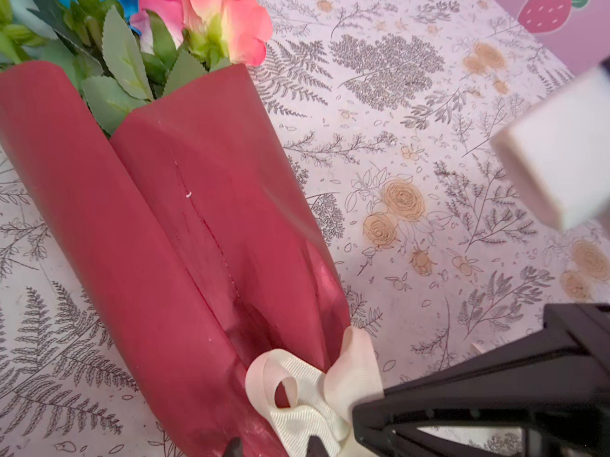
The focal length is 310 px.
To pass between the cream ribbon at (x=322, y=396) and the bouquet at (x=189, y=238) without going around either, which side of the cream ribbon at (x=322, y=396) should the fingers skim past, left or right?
Left.
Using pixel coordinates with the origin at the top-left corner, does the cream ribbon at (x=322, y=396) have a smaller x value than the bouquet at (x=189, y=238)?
No.
